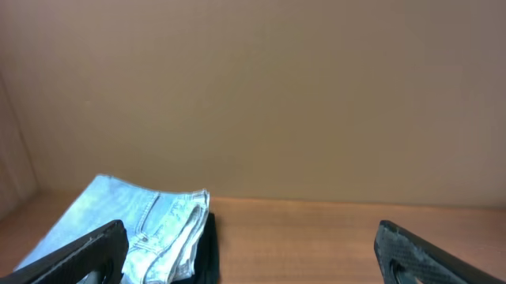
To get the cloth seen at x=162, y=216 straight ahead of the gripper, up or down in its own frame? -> down
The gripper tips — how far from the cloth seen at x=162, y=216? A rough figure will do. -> 41 cm
